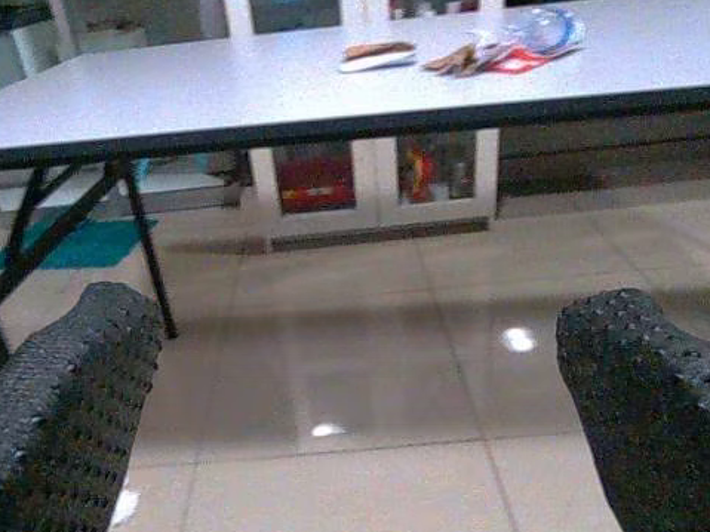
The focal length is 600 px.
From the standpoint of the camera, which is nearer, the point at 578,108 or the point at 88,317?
the point at 88,317

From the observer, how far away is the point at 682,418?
72 millimetres

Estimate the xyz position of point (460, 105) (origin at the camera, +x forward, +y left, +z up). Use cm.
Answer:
(61.4, -10.7, 16.3)

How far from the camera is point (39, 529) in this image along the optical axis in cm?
6.1

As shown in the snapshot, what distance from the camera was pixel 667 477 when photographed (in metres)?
0.07

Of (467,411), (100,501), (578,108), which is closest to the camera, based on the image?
(100,501)

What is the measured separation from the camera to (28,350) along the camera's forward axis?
73 millimetres

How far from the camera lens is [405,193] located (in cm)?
169.0

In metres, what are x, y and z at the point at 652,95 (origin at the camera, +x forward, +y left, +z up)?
(0.605, -0.294, 0.169)

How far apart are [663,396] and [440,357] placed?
1.23 m

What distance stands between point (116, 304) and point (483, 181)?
1638mm

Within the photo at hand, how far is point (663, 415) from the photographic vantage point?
0.08 meters

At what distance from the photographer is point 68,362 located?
2.77 inches

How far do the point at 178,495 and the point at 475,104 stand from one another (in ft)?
2.69

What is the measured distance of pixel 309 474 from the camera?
3.432 feet

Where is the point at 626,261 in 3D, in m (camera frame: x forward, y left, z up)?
(1.535, -0.678, 0.012)

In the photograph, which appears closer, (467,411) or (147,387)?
(147,387)

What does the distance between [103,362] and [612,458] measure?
7.4cm

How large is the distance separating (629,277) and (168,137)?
122.1cm

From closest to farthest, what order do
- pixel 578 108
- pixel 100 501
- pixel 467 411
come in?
pixel 100 501 → pixel 578 108 → pixel 467 411

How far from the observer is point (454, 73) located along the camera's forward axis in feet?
2.39
